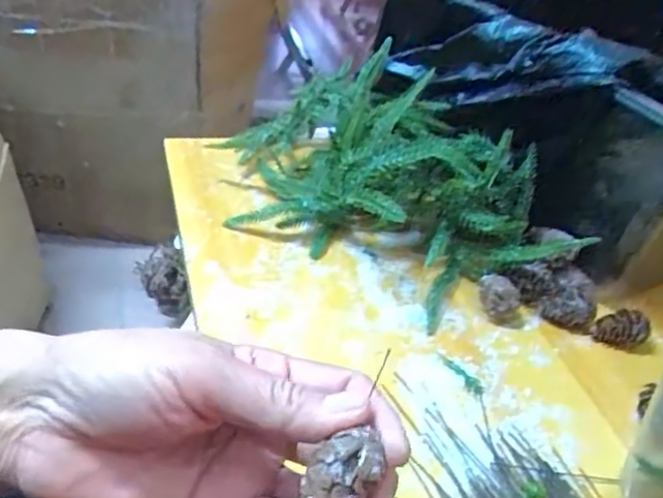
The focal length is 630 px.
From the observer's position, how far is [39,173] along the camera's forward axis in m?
1.055

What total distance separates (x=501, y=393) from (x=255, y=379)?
0.204m

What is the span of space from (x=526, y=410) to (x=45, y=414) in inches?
10.16

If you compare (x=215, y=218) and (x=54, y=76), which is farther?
(x=54, y=76)

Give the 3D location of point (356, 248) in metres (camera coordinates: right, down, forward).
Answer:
(0.018, 0.000, 0.455)

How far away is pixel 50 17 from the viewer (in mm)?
918

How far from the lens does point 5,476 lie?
0.205 metres

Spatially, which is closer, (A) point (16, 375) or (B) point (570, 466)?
(A) point (16, 375)

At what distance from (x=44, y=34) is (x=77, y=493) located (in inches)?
35.44

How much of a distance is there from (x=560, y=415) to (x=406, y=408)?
0.090 metres

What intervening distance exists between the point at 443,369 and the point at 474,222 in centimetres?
10.5

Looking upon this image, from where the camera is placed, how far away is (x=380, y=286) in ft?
1.399

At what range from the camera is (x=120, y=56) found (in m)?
0.992

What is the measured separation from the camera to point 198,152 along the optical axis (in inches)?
20.72

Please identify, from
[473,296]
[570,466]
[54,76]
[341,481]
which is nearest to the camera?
[341,481]

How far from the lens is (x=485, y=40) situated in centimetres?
43.6

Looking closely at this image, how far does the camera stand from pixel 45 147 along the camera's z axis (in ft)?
3.396

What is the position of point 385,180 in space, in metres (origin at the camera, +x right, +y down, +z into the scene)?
(0.036, -0.046, 0.425)

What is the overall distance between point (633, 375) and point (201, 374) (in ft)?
0.967

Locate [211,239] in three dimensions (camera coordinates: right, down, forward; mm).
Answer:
(-84, -7, 445)

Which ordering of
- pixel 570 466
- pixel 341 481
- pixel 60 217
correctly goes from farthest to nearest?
pixel 60 217 → pixel 570 466 → pixel 341 481

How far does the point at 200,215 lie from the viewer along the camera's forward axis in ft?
1.510
